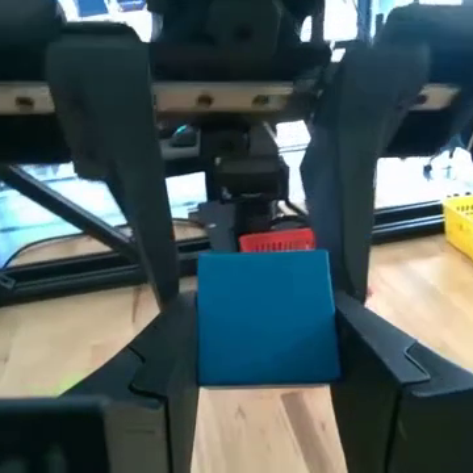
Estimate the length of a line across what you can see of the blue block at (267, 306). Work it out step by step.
Real size ≈ 2.9 cm
Endpoints: (266, 253), (269, 383)
Size in the image = √((269 - 266)² + (383 - 253)²) = 130 px
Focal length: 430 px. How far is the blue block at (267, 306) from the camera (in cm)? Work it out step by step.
Distance = focal length × real size / size in the image = 430 × 2.9 / 130 = 9.6 cm
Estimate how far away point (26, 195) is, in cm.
49.2
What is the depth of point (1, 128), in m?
0.161
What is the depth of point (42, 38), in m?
0.132
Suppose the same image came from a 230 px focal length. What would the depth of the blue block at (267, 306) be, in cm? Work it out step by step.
Distance = focal length × real size / size in the image = 230 × 2.9 / 130 = 5.1 cm
